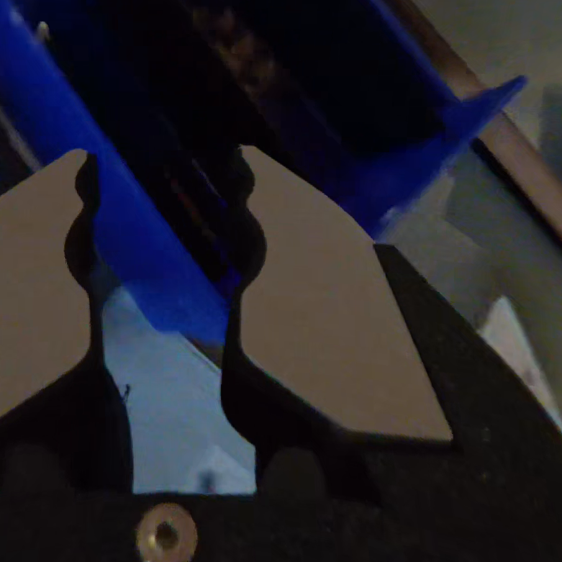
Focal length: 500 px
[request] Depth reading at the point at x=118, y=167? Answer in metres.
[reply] The camera is 0.175 metres from the point at x=118, y=167.
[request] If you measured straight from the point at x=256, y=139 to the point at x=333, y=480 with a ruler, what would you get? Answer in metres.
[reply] 0.215 metres or so.
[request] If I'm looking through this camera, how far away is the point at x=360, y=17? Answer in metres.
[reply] It's 0.311 metres away.
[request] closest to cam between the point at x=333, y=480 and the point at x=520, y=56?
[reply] The point at x=333, y=480 sits closer.
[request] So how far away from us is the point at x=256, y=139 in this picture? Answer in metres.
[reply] 0.262 metres, roughly.
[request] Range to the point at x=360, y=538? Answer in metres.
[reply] 0.058 metres from the camera.
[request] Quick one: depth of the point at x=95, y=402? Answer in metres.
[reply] Roughly 0.073 metres from the viewpoint.
